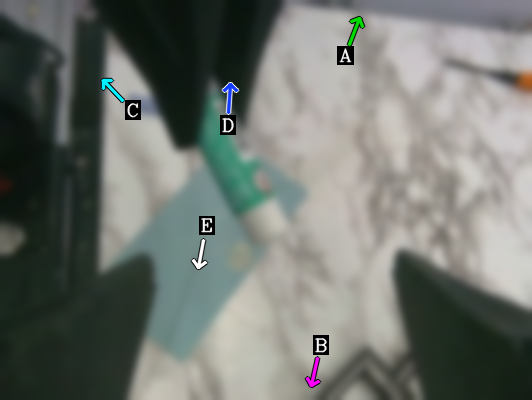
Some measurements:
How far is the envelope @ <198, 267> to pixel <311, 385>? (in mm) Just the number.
158

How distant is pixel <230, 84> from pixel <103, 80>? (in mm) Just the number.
365

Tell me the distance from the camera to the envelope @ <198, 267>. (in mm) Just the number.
404

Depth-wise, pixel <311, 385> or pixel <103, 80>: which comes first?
pixel <311, 385>

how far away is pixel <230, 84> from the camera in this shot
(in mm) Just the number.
164

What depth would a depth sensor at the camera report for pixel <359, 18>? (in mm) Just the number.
600

